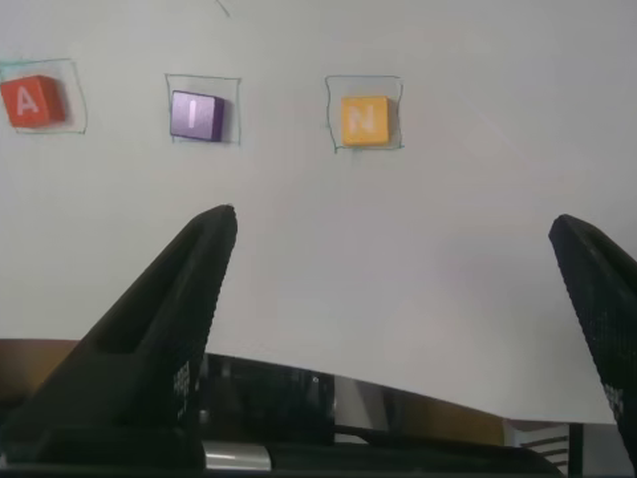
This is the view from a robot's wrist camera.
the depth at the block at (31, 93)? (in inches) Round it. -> About 11 in.
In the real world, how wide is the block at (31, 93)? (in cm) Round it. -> About 3 cm.
